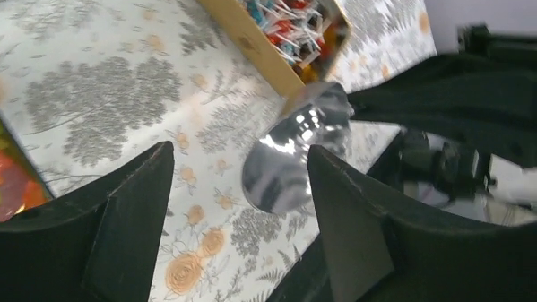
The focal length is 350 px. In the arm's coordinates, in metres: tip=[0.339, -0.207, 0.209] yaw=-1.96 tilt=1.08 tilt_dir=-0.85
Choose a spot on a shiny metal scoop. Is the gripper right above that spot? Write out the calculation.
Shiny metal scoop: at (315, 117)
Where the gripper would land: (99, 133)
Gap right in the image: about 0.085 m
Gap up in the image: about 0.014 m
Image right, in the arm's axes = (cos(yaw), sin(yaw)) = (cos(-1.96), sin(-1.96)) = (-0.379, -0.925)
Image up, in the arm's axes = (-sin(yaw), cos(yaw)) = (0.925, -0.379)
Move = gap right * image right + gap up * image up = 0.085 * (-0.379, -0.925) + 0.014 * (0.925, -0.379) = (-0.019, -0.084) m
Goal = tip + move = (0.339, -0.207) + (-0.019, -0.084) = (0.320, -0.291) m
Length of the move = sqrt((-0.019)^2 + (-0.084)^2) = 0.086 m
Lined up (within 0.02 m)? 0.086 >= 0.02, so no
